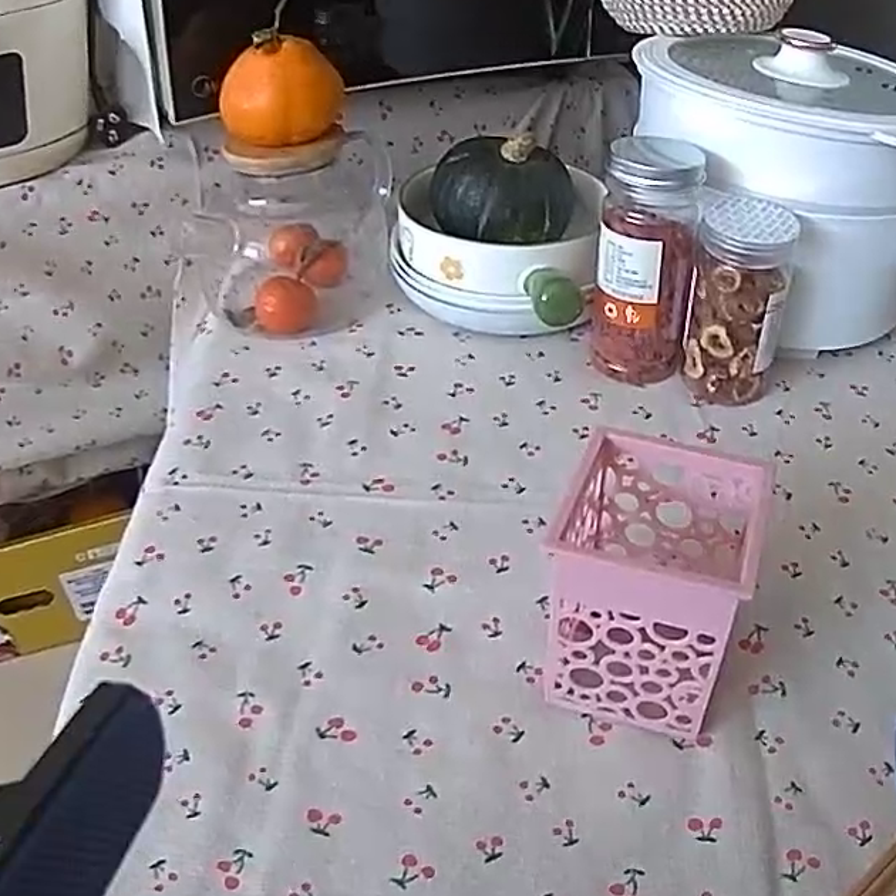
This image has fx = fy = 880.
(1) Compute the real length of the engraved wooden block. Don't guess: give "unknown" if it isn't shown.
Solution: unknown
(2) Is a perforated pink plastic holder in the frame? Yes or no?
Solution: Yes
